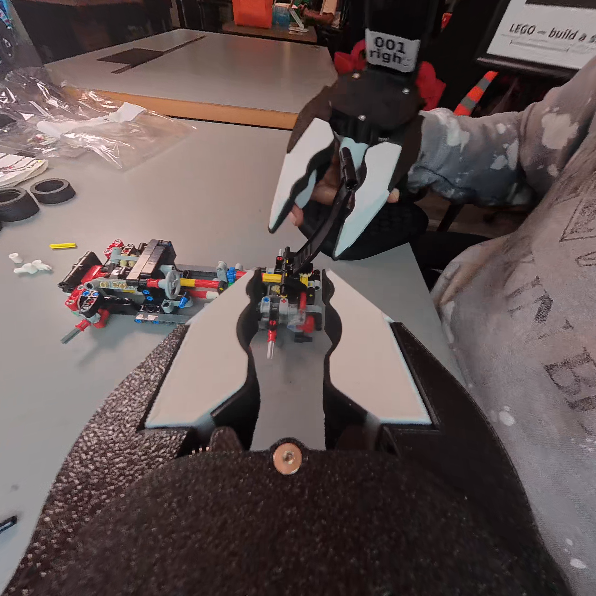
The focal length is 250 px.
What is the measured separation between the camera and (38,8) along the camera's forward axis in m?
1.964

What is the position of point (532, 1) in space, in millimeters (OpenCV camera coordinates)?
(423, -534, 450)

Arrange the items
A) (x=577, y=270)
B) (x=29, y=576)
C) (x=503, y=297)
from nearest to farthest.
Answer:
(x=29, y=576)
(x=577, y=270)
(x=503, y=297)

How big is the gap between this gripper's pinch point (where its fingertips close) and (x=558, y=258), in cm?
17.8

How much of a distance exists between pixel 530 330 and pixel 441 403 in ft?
0.517

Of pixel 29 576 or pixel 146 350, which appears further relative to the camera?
pixel 146 350

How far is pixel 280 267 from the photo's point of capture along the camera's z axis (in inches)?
8.57

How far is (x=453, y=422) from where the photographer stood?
6.3 cm

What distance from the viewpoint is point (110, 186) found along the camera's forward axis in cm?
36.6

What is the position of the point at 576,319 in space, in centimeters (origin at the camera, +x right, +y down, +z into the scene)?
(16.3, 1.2, 14.7)

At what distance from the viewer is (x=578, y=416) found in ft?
0.456

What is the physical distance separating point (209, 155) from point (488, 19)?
994 mm

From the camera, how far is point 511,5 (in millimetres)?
468

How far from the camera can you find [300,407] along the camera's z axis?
195mm

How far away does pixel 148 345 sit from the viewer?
21.8 cm

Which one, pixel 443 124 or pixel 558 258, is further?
pixel 443 124

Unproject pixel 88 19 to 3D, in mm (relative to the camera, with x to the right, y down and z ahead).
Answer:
(-1903, -2525, 2266)

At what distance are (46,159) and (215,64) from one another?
2.267ft

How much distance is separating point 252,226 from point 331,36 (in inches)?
134.44

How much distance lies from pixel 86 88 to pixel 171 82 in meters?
0.183

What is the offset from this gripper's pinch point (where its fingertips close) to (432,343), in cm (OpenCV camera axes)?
(13.0, 5.9, 9.0)

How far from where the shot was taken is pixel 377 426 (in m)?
0.064

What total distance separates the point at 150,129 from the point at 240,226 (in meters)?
0.338

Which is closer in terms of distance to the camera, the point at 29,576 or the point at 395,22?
the point at 29,576

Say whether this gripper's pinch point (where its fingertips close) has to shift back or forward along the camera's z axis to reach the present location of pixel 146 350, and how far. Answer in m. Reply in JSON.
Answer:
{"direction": "forward", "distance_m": 0.062}

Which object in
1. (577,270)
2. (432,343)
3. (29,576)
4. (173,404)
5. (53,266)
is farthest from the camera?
(53,266)

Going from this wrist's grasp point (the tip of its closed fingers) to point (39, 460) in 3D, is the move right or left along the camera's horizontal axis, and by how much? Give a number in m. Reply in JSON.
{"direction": "left", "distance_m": 0.167}
